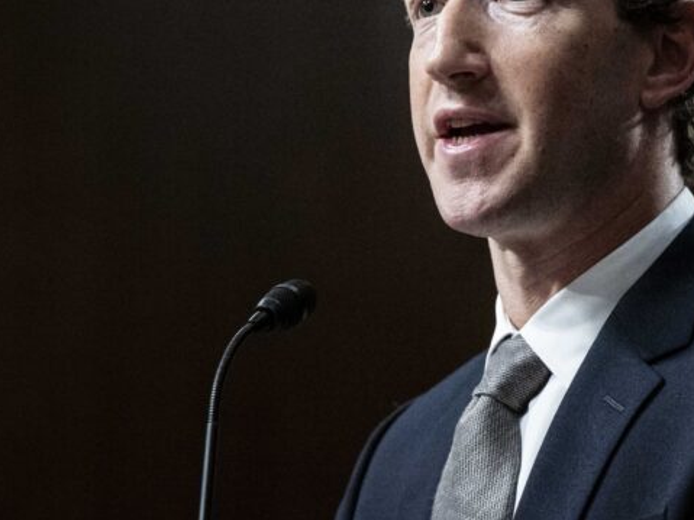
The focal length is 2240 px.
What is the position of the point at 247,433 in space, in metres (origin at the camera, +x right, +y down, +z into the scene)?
(-0.36, 0.63, 8.12)

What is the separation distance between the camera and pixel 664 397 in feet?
7.41

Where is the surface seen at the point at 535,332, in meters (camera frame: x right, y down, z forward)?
(0.21, 0.08, 2.44)

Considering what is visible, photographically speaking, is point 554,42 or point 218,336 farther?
point 218,336

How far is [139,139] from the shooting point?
8008mm

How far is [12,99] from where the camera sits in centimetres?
781

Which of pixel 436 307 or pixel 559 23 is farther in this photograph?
pixel 436 307

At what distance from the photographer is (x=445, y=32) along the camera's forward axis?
2444 millimetres

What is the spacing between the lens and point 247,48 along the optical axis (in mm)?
8142

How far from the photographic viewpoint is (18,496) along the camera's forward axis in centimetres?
779

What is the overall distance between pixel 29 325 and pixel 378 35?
1.66 meters

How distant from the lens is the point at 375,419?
27.7ft

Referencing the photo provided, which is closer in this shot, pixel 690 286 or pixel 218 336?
pixel 690 286

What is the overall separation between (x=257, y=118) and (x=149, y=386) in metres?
1.04

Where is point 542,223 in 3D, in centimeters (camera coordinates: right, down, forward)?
(21, -4, 242)

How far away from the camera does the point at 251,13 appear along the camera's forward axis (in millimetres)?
8148

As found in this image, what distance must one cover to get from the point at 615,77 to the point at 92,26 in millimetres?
5632

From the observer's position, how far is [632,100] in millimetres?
2497

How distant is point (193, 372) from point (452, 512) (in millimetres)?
5566

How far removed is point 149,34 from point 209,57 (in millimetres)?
228

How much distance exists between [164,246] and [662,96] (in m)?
5.57
